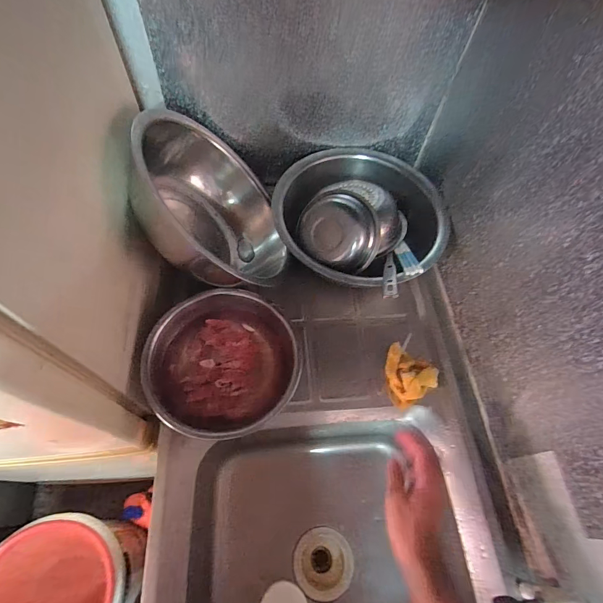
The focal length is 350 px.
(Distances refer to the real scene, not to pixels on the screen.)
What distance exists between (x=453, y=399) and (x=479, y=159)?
413 millimetres

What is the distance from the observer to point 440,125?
72.3 centimetres

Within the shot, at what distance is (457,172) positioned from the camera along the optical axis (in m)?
0.659

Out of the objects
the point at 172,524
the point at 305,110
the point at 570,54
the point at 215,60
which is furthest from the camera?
the point at 305,110

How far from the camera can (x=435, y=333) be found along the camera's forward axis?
65.6 centimetres

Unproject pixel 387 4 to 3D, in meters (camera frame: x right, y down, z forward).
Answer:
(0.132, -0.460, 0.540)

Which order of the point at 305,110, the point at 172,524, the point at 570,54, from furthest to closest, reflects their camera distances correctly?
1. the point at 305,110
2. the point at 172,524
3. the point at 570,54

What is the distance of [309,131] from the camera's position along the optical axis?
2.371 ft

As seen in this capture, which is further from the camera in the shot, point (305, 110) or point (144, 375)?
point (305, 110)

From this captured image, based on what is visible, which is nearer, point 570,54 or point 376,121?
point 570,54

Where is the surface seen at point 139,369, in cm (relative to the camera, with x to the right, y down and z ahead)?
(-24.7, 10.4, 53.5)

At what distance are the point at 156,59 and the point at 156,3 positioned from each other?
79 millimetres

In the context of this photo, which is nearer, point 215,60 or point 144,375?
point 144,375

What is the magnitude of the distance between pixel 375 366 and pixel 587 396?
30.2cm

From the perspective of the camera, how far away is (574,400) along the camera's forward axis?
1.364ft

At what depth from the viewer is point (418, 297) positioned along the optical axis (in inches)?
28.26

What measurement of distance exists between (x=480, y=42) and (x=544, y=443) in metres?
0.628

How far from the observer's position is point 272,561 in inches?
25.05

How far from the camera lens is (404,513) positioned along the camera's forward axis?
16.09 inches

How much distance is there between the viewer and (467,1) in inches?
21.38

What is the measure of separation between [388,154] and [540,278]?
45.2cm

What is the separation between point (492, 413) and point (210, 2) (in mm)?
773

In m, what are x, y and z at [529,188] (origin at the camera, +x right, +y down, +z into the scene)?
(0.310, -0.153, 0.475)
